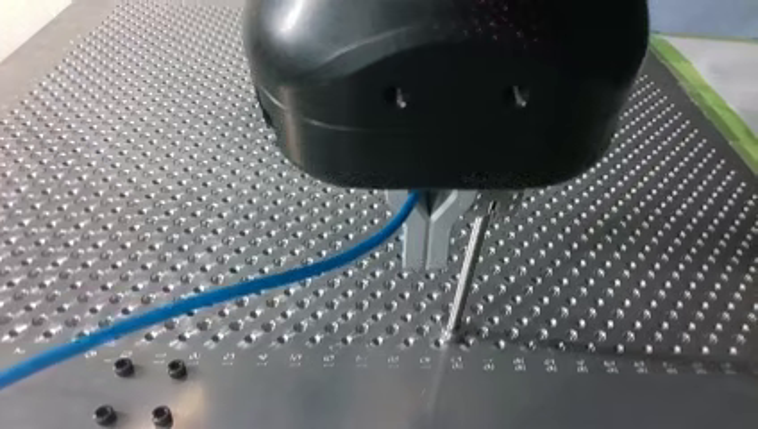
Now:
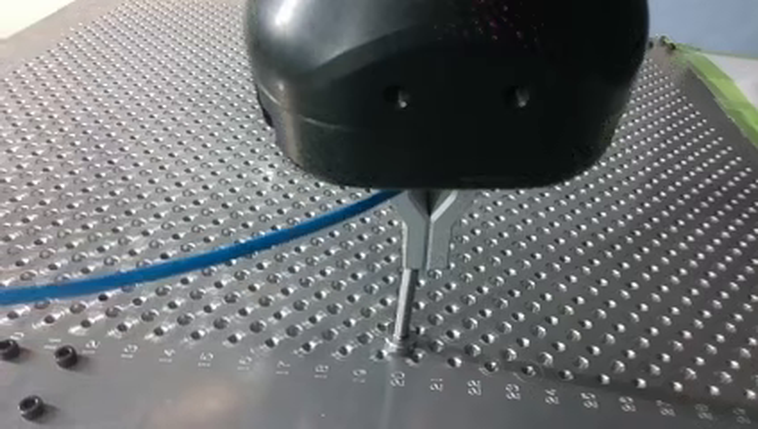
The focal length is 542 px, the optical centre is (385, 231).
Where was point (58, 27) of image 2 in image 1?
[57, 41]
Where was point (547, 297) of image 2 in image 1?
[564, 281]
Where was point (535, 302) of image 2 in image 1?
[555, 287]
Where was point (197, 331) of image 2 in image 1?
[281, 336]
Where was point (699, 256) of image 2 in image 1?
[682, 235]
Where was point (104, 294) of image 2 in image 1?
[191, 309]
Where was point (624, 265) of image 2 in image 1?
[623, 248]
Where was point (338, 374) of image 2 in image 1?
[408, 363]
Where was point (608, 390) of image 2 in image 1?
[624, 357]
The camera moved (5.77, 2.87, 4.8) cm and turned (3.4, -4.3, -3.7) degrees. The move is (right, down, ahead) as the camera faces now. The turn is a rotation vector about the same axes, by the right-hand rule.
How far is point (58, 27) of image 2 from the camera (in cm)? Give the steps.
Same point in image 1: (57, 41)
Lens distortion: small
Without the rotation = (57, 41) rotated by (-3.4, 4.3, 3.7) degrees = (127, 65)
Disparity in x = 127 - 58 = 69 px
Pixels from centre = 127 - 385 = -258 px
Depth = (focal length · move right - pixels from centre · move ahead) / disparity = (542 · 5.77 - (-258) · 4.8) / 69 = (3127.34 - (-1238.4)) / 69 = 4365.74 / 69 = 63.3 cm
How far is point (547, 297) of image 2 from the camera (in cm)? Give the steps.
Same point in image 1: (564, 281)
Lens distortion: small
Without the rotation = (564, 281) rotated by (-3.4, 4.3, 3.7) degrees = (607, 329)
Disparity in x = 607 - 547 = 60 px
Pixels from centre = 607 - 385 = 222 px
Depth = (focal length · move right - pixels from centre · move ahead) / disparity = (542 · 5.77 - 222 · 4.8) / 60 = (3127.34 - 1065.6) / 60 = 2061.74 / 60 = 34.4 cm
